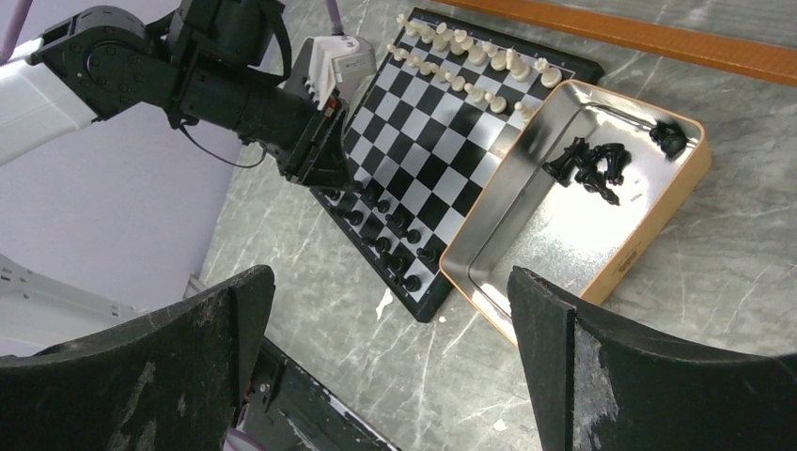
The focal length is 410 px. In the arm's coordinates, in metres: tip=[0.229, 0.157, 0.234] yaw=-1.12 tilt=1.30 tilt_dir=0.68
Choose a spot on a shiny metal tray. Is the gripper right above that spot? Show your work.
Shiny metal tray: pixel (540, 225)
Spot straight below the gripper: (591, 325)
Error right in the picture ≈ -0.029 m
Error up in the picture ≈ 0.086 m
Picture right, in the arm's axes = (cos(yaw), sin(yaw)) = (cos(-1.12), sin(-1.12)) = (0.436, -0.900)
Picture up, in the arm's axes = (-sin(yaw), cos(yaw)) = (0.900, 0.436)
Move = error right × picture right + error up × picture up = -0.029 × (0.436, -0.900) + 0.086 × (0.900, 0.436) = (0.065, 0.064) m
Target = tip + move = (0.229, 0.157) + (0.065, 0.064) = (0.294, 0.221) m
Distance to move = √(0.065² + 0.064²) = 0.091 m
Lined up (within 0.02 m)? 0.091 ≥ 0.02, so no
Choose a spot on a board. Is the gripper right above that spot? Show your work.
Board: pixel (427, 141)
Spot straight below the gripper: (591, 325)
Error right in the picture ≈ -0.139 m
Error up in the picture ≈ 0.207 m
Picture right, in the arm's axes = (cos(yaw), sin(yaw)) = (cos(-1.12), sin(-1.12)) = (0.436, -0.900)
Picture up, in the arm's axes = (-sin(yaw), cos(yaw)) = (0.900, 0.436)
Move = error right × picture right + error up × picture up = -0.139 × (0.436, -0.900) + 0.207 × (0.900, 0.436) = (0.126, 0.215) m
Target = tip + move = (0.229, 0.157) + (0.126, 0.215) = (0.355, 0.372) m
Distance to move = √(0.126² + 0.215²) = 0.249 m
Lined up (within 0.02 m)? 0.249 ≥ 0.02, so no
